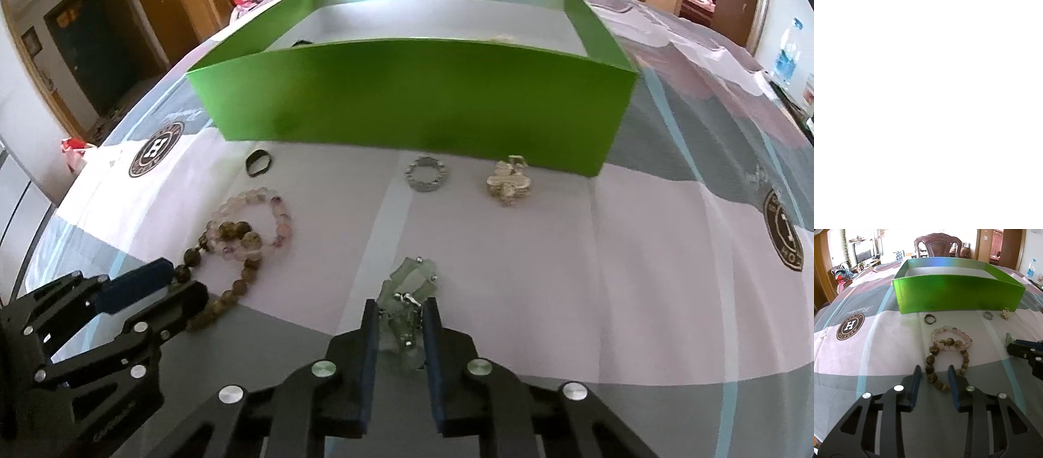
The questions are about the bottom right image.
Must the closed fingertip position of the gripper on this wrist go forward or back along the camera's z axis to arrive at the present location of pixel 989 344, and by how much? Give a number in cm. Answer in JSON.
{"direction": "forward", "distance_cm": 2.0}

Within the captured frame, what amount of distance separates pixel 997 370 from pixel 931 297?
15.5 cm

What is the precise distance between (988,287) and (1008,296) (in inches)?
2.50

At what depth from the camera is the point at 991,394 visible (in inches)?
4.19

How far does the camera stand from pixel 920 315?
0.195m

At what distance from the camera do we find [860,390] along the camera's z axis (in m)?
0.116

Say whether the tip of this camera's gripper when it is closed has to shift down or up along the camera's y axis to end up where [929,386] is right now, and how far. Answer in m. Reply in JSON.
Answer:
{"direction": "down", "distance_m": 0.019}

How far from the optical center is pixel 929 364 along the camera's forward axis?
13.6 centimetres

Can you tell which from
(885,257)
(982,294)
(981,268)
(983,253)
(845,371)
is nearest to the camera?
(845,371)

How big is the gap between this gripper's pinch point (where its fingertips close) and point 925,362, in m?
0.015

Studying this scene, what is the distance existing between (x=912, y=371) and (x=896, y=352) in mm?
38

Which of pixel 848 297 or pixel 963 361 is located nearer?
pixel 963 361

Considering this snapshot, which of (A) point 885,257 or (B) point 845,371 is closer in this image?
(B) point 845,371

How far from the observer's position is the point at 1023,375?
0.368 ft

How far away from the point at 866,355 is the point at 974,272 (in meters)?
0.396

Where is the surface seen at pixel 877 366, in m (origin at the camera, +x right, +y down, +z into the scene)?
(-0.071, 0.032, 0.137)

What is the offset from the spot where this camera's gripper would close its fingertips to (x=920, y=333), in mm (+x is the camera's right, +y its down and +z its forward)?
(-18, -47, 37)

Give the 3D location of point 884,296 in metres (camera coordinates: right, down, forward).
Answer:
(-0.118, -0.125, 0.253)

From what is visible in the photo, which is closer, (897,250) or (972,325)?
(972,325)

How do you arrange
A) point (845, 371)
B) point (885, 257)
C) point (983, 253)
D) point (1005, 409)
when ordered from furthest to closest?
point (885, 257)
point (983, 253)
point (845, 371)
point (1005, 409)

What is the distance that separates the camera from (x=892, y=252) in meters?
3.432

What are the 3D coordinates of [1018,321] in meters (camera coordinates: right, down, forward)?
(0.205, -0.050, 0.181)

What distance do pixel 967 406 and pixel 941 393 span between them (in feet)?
0.184

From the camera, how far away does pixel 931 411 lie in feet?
0.336

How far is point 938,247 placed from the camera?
70.4cm

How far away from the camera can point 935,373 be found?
5.09 inches

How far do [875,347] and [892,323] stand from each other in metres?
0.053
